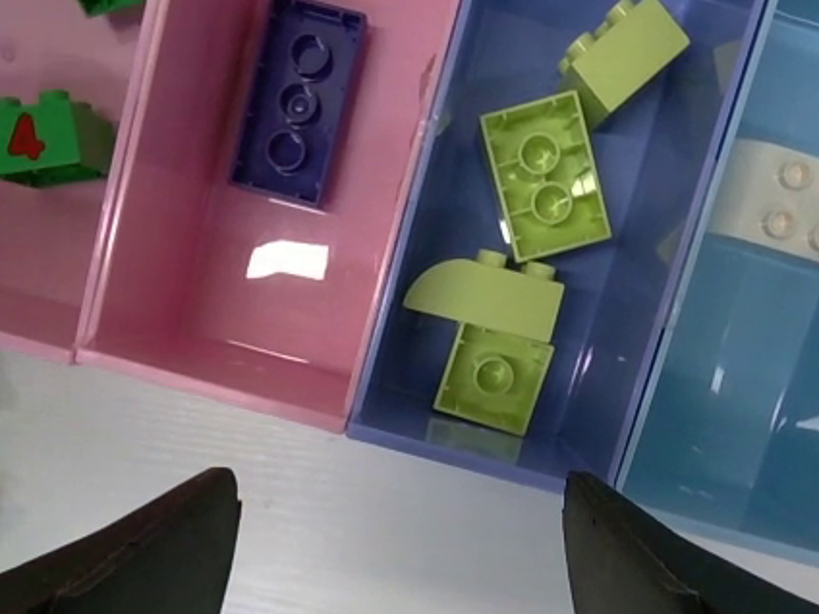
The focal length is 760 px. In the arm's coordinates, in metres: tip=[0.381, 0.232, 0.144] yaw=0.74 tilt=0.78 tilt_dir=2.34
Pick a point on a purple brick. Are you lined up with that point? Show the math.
Purple brick: at (298, 93)
Going straight down, the gripper lands at: (412, 445)
Offset right in the image ≈ -0.040 m
Offset up in the image ≈ 0.107 m
Image right, in the arm's axes = (cos(yaw), sin(yaw)) = (cos(0.74), sin(0.74)) = (0.738, 0.674)
Image up, in the arm's axes = (-sin(yaw), cos(yaw)) = (-0.674, 0.738)
Move = offset right × image right + offset up × image up = -0.040 × (0.738, 0.674) + 0.107 × (-0.674, 0.738) = (-0.102, 0.052) m
Goal = tip + move = (0.381, 0.232) + (-0.102, 0.052) = (0.279, 0.284) m
Length of the move = √((-0.102)² + 0.052²) = 0.114 m
Lined up (within 0.02 m)? 0.114 ≥ 0.02, so no
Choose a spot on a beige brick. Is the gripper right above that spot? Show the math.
Beige brick: at (794, 201)
Going straight down, the gripper lands at: (412, 445)
Offset right in the image ≈ 0.121 m
Offset up in the image ≈ 0.071 m
Image right, in the arm's axes = (cos(yaw), sin(yaw)) = (cos(0.74), sin(0.74)) = (0.738, 0.674)
Image up, in the arm's axes = (-sin(yaw), cos(yaw)) = (-0.674, 0.738)
Move = offset right × image right + offset up × image up = 0.121 × (0.738, 0.674) + 0.071 × (-0.674, 0.738) = (0.041, 0.134) m
Goal = tip + move = (0.381, 0.232) + (0.041, 0.134) = (0.422, 0.366) m
Length of the move = √(0.041² + 0.134²) = 0.140 m
Lined up (within 0.02 m)? 0.140 ≥ 0.02, so no
